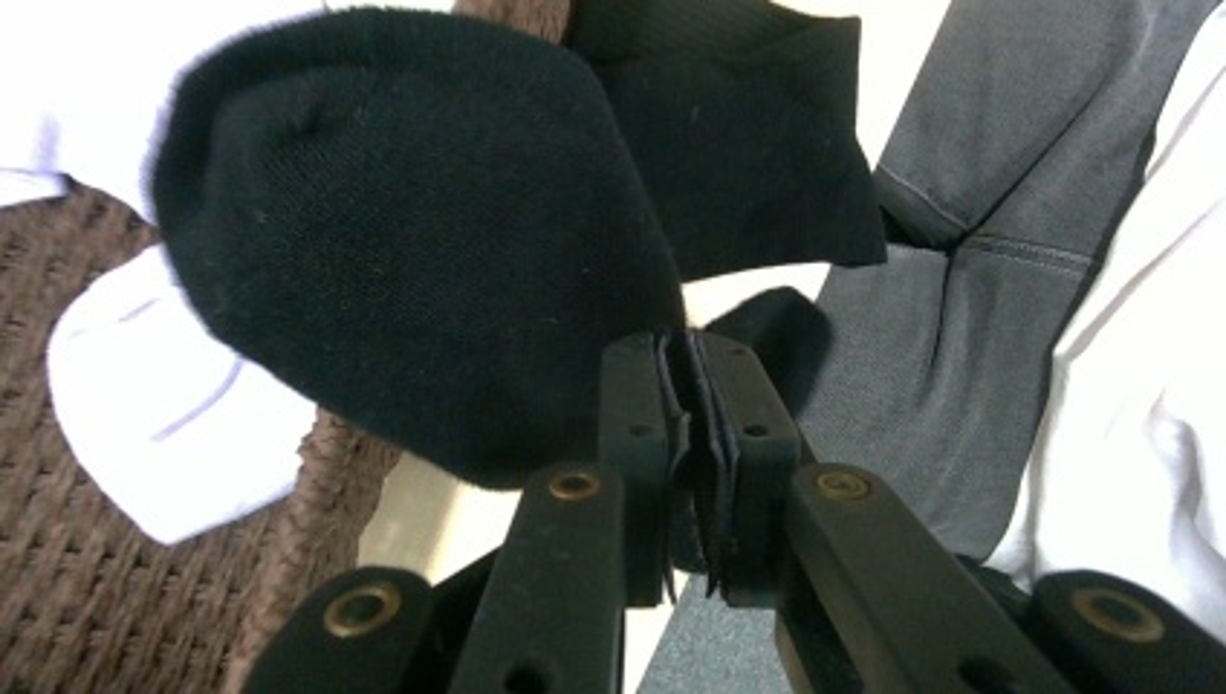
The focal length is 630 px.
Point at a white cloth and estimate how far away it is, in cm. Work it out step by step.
Position in the image: (186, 426)
Endpoints: (73, 308), (262, 504)
Size in the image = √((262 - 73)² + (504 - 308)²) = 272 px
Real size ≈ 8.7 cm
Distance from the camera = focal length · real size / size in the image = 630 · 8.7 / 272 = 20.2 cm
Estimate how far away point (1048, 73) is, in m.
0.326
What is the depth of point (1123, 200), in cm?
33.0
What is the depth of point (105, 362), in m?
0.201
